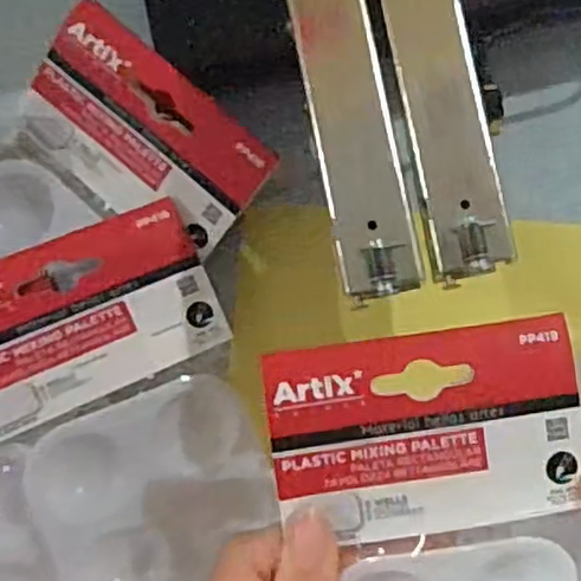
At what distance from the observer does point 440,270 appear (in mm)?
239

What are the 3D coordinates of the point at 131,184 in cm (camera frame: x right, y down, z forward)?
(-6.3, -4.5, 33.7)

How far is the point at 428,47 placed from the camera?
0.246 m

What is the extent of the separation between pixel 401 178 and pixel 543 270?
0.427ft

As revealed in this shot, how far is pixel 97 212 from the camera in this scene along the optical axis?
0.339 meters

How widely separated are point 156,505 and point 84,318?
3.12 inches

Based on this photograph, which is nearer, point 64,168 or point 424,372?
point 424,372

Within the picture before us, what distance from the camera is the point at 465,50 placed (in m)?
0.243

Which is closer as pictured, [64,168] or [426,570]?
[426,570]

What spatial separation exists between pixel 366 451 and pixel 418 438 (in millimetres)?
17

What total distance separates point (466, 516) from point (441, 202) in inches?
4.00

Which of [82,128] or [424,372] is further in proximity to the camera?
[82,128]

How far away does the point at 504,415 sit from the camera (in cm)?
24.4

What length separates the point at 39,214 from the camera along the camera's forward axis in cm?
34.6

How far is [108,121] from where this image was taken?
333 mm

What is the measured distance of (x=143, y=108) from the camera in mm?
325

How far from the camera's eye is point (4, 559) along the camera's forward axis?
0.329 m

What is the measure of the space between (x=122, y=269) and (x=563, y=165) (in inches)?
7.83

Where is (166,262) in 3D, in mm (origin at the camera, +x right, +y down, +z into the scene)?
(-48, -12, 329)

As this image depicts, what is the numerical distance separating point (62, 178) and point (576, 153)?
226mm

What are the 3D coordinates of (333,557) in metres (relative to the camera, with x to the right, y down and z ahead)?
(0.014, 0.084, 0.248)
